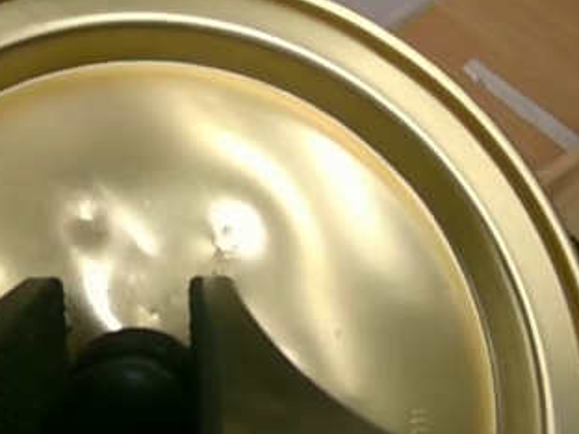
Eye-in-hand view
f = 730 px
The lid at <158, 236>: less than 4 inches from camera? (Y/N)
N
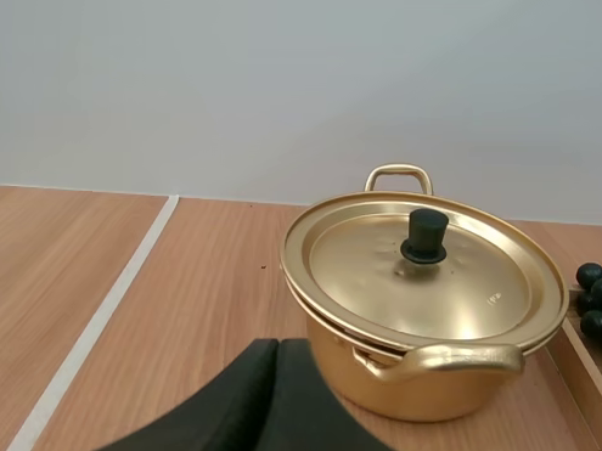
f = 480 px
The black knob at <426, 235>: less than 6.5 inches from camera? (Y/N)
N
